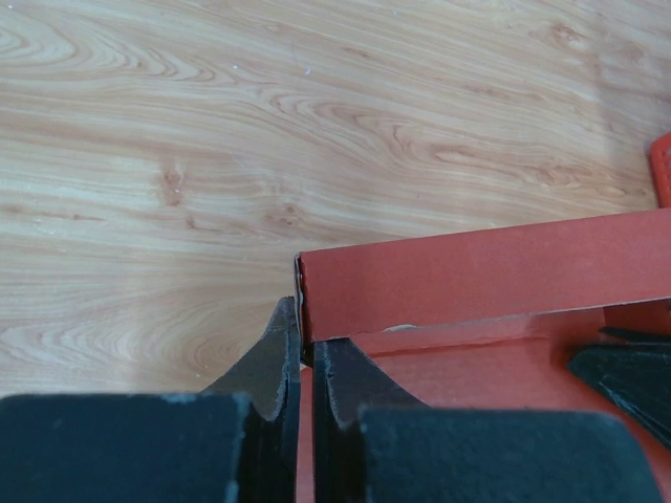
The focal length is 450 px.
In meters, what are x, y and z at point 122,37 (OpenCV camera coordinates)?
(-0.163, -0.164, 0.337)

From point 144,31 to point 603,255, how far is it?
36.0cm

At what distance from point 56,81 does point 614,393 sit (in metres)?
0.38

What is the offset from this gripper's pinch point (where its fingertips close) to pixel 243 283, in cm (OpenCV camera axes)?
(-5.9, 0.5, 18.6)

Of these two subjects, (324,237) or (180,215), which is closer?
(180,215)

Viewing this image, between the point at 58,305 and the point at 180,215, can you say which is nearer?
the point at 58,305

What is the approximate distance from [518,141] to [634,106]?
0.689ft

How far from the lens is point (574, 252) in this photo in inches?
4.49

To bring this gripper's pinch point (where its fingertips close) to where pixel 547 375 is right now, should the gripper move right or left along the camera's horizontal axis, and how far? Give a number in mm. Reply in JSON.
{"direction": "right", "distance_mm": 94}

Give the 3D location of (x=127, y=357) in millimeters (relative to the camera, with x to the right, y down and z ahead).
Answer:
(-139, 71, 293)

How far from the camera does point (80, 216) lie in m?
0.30

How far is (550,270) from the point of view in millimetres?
112

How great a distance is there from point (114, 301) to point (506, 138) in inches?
15.67

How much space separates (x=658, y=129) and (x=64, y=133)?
65.5 cm

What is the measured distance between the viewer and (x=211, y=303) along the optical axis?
322 millimetres

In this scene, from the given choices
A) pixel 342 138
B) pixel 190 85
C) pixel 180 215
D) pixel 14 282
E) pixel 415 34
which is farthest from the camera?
pixel 415 34

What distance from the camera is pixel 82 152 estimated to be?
308 mm

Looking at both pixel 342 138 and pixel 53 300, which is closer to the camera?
pixel 53 300

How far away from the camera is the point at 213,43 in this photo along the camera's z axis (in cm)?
36.7

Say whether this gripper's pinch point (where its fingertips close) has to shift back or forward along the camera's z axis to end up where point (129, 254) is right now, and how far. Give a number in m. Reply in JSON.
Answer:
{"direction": "forward", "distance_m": 0.158}

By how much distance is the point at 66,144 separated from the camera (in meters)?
0.30

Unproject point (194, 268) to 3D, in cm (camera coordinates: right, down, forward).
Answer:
(-10.2, 1.3, 32.3)

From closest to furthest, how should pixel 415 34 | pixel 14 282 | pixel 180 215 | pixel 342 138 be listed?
pixel 14 282 < pixel 180 215 < pixel 342 138 < pixel 415 34

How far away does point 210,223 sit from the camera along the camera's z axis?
0.33m

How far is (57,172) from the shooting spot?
0.30 metres

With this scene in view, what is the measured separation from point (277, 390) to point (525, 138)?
0.48 m

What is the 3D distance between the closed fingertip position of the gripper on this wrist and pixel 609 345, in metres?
0.12
